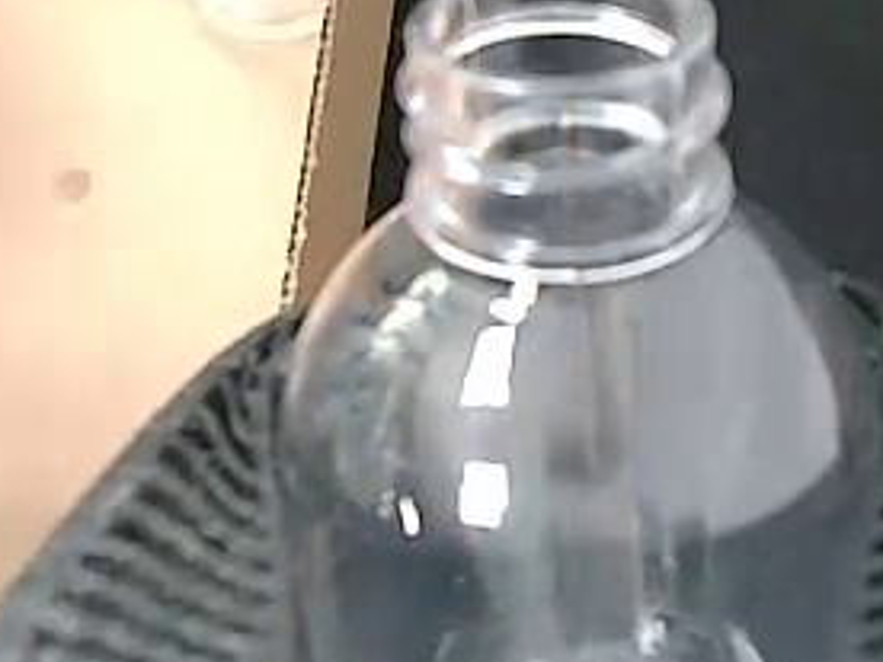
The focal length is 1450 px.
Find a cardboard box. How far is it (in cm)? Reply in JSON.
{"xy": [17, 196], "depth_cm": 25.3}
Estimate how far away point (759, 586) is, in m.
0.101
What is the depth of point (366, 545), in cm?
10.2
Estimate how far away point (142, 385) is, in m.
0.242
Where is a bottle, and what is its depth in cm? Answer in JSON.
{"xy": [580, 452], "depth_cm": 10.0}
